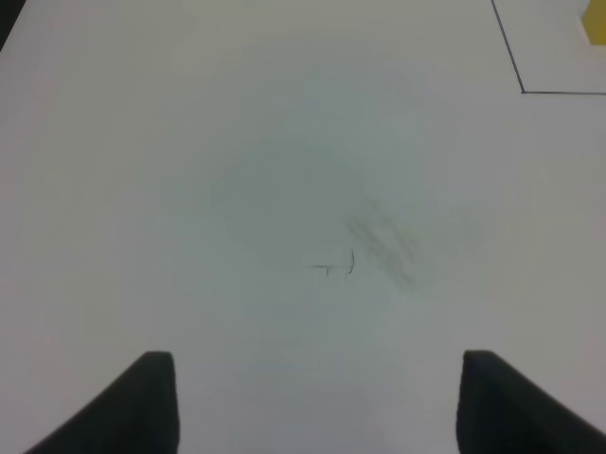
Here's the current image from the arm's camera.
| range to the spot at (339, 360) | 37cm |
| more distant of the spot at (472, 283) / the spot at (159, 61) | the spot at (159, 61) |
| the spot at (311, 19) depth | 57cm |
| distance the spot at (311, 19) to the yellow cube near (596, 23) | 27cm |
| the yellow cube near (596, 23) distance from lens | 55cm |
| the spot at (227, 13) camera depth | 57cm |
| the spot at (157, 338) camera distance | 38cm |
